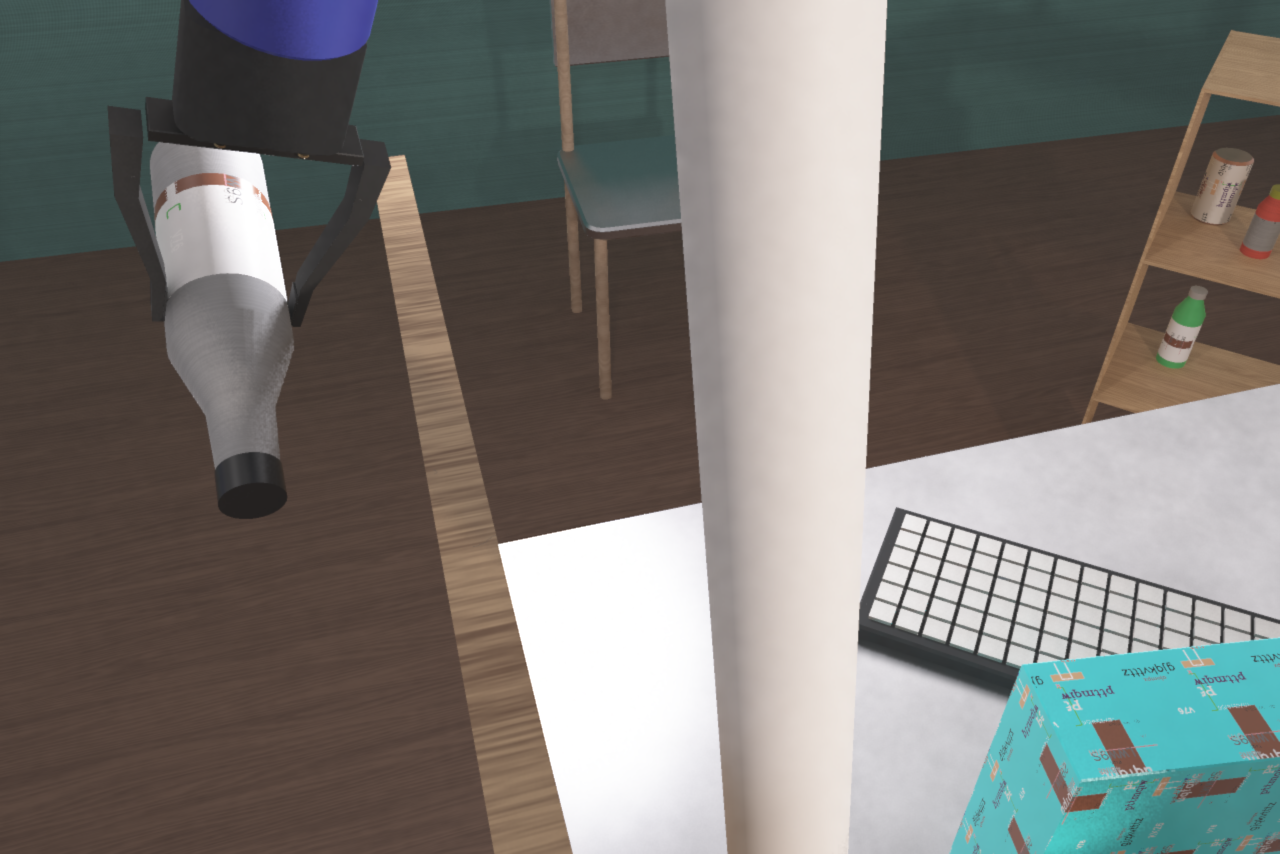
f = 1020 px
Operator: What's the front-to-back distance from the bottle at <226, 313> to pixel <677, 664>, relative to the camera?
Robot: Roughly 0.7 ft.
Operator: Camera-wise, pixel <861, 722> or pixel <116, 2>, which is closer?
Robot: Pixel <861, 722>.
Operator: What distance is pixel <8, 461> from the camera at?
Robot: Roughly 7.5 ft.
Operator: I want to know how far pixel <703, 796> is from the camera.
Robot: Roughly 2.1 ft.
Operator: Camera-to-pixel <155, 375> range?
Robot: Roughly 8.2 ft.
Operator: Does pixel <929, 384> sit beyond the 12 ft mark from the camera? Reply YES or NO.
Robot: NO.
